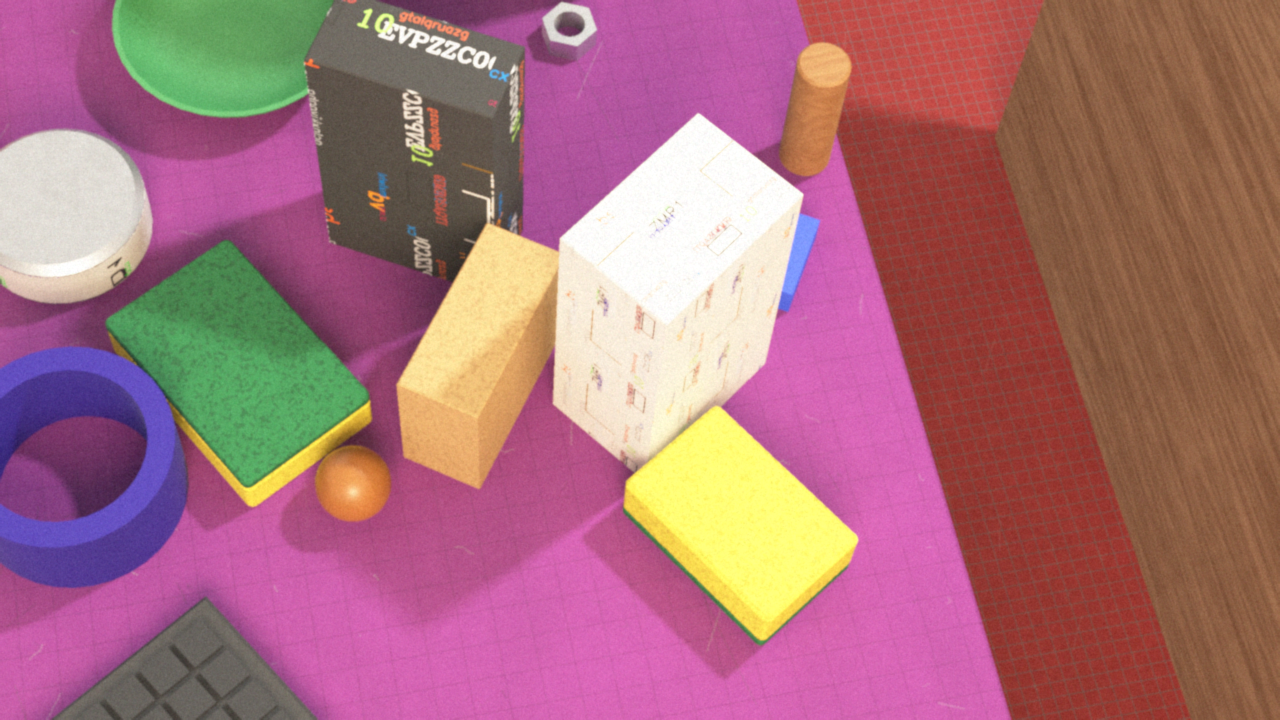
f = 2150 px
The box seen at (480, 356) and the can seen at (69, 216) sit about 8.9 inches from each other.
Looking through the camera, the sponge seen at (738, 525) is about 38.9 inches away.
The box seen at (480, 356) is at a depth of 38.2 inches.
